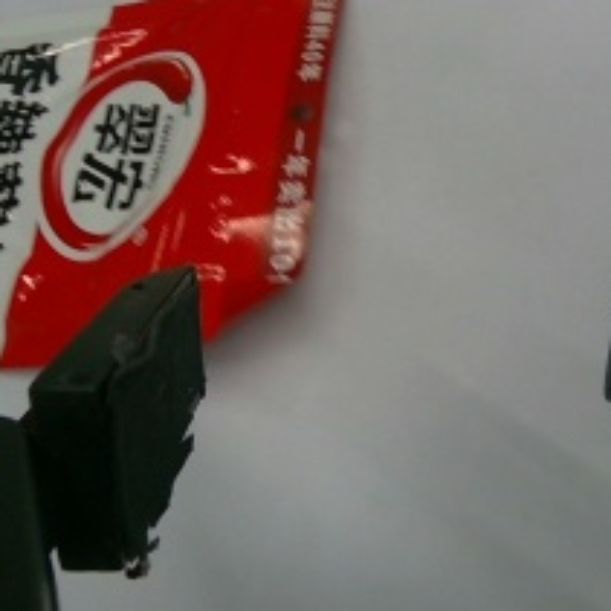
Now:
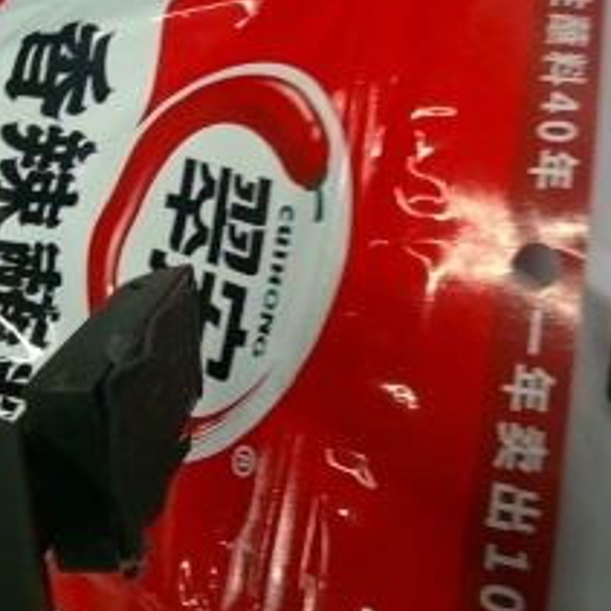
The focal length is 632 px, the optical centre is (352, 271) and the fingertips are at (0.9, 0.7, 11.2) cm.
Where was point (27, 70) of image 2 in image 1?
[3, 69]
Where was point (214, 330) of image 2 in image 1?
[123, 186]
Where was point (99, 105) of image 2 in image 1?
[51, 86]
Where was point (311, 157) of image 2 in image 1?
[183, 88]
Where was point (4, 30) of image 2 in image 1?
out of view
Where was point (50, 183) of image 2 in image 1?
[16, 130]
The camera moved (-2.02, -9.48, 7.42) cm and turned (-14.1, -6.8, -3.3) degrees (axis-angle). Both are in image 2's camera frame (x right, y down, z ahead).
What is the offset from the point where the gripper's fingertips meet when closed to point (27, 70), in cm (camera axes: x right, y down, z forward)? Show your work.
Same point in image 1: (3, 69)
Lens distortion: small
Corrected for the turn = (3, 69) rotated by (14.1, 6.8, 3.3) degrees = (78, -123)
Shift in y = -123 − 70 = -193 px
Pixels from centre = -123 − 271 = -394 px
Depth = (focal length × move down − pixels from centre × move ahead) / shift = (632 × (-9.48) − (-394) × 7.42) / (-193) = (-5991.36 − (-2923.48)) / (-193) = -3067.88 / (-193) = 15.9 cm
Right of the camera = (x − centre x) × depth / focal length = (27 − 352) × 15.9 / 632 = -8.2 cm
Down from the camera = (y − centre y) × depth / focal length = (70 − 271) × 15.9 / 632 = -5.1 cm
Offset = (right, down, depth) − fingertips = (-8.2, -5.1, 15.9) − (0.9, 0.7, 11.2) = (-9.1, -5.8, 4.7) cm
Would the fingertips close on that exact spot? no
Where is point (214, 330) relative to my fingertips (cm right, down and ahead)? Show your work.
Same point in image 1: (123, 186)
Lens distortion: small
Corrected for the turn = (123, 186) rotated by (14.1, 6.8, 3.3) degrees = (203, 13)
Shift in y = 13 − 330 = -317 px
Pixels from centre = 13 − 271 = -258 px
Depth = (focal length × move down − pixels from centre × move ahead) / shift = (632 × (-9.48) − (-258) × 7.42) / (-317) = (-5991.36 − (-1914.36)) / (-317) = -4077 / (-317) = 12.9 cm
Right of the camera = (x − centre x) × depth / focal length = (214 − 352) × 12.9 / 632 = -2.8 cm
Down from the camera = (y − centre y) × depth / focal length = (330 − 271) × 12.9 / 632 = 1.2 cm
Offset = (right, down, depth) − fingertips = (-2.8, 1.2, 12.9) − (0.9, 0.7, 11.2) = (-3.7, 0.5, 1.7) cm
Would the fingertips close on that exact spot? maybe
